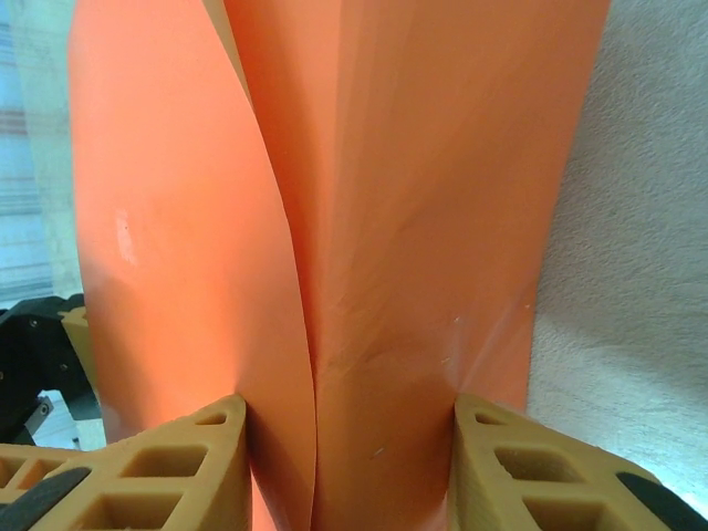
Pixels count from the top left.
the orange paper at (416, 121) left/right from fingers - Right: 0.9 cm
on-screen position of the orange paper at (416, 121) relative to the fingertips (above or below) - Above
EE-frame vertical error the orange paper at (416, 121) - Up: 6.2 cm
